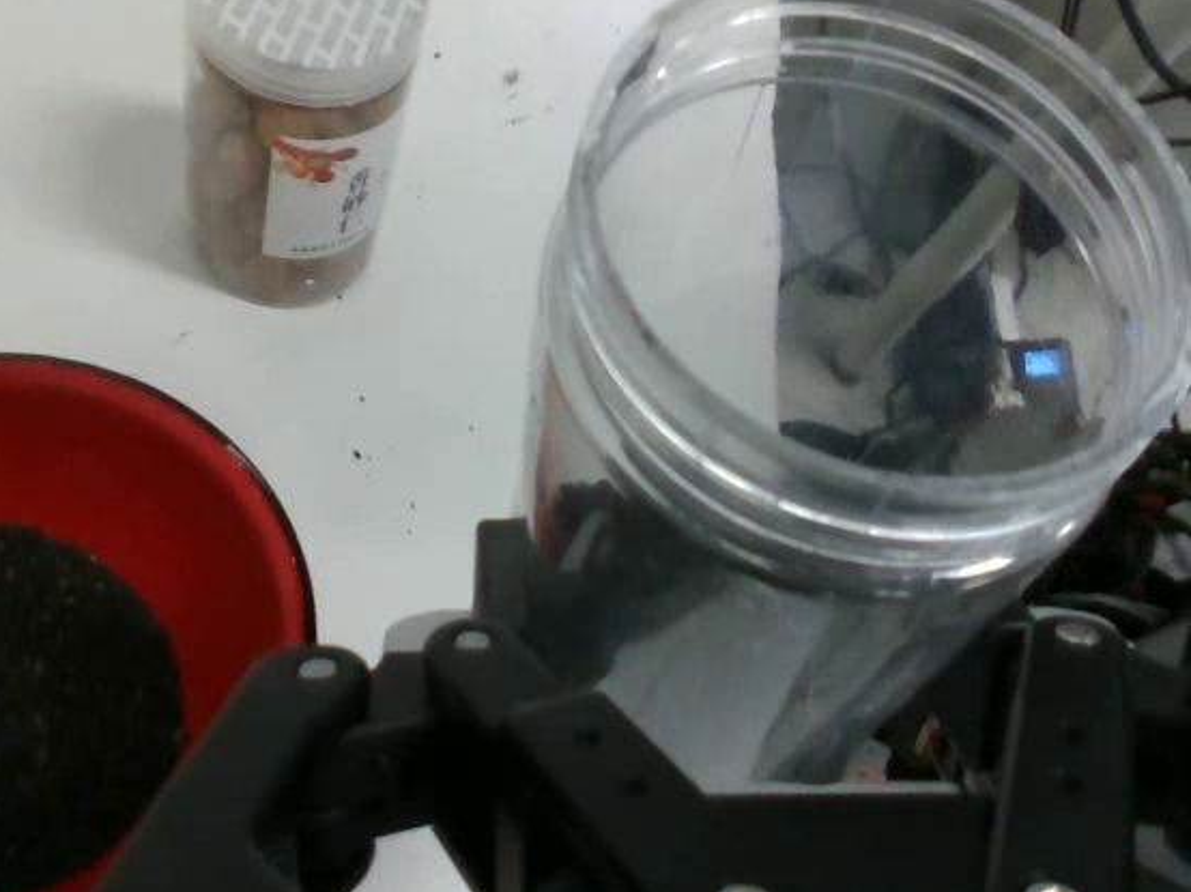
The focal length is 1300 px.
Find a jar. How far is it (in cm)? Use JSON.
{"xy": [304, 11], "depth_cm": 33.8}
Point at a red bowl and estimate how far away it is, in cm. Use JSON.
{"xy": [65, 448], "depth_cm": 35.9}
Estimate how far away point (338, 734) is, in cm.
13.3
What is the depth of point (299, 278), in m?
0.421
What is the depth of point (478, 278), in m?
0.458
